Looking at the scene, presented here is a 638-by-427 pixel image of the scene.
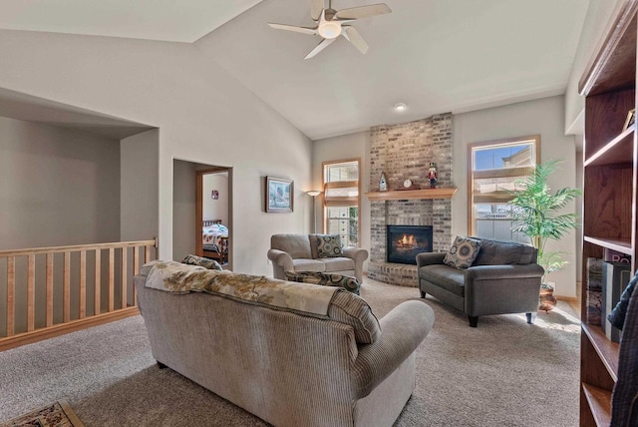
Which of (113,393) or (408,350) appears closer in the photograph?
(408,350)

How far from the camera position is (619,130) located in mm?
1313

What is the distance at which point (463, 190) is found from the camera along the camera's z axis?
487cm

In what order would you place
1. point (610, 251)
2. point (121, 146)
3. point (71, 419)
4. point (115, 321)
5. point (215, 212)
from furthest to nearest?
point (215, 212) → point (121, 146) → point (115, 321) → point (71, 419) → point (610, 251)

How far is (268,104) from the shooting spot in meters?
5.49

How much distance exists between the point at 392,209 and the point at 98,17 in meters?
4.79

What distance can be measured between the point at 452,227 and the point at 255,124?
3824mm

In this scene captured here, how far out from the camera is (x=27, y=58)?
2740 mm

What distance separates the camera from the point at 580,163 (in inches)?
175

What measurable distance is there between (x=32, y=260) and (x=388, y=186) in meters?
4.97

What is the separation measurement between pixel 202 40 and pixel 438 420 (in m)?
4.80

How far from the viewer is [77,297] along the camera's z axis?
13.7ft

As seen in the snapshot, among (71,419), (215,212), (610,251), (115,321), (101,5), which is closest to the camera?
(610,251)

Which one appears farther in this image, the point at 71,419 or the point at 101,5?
the point at 101,5

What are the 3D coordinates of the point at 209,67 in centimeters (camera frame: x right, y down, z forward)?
(-162, -216, 438)

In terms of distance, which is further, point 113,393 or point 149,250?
point 149,250

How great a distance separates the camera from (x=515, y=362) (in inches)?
94.7

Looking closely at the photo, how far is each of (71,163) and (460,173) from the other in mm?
5842

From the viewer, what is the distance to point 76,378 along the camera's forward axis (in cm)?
217

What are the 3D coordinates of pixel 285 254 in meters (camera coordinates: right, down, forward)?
(-0.49, 0.60, 4.30)

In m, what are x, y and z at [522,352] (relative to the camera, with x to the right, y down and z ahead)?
(1.78, 1.21, 2.58)

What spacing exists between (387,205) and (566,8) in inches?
137

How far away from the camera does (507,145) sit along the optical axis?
4555 mm
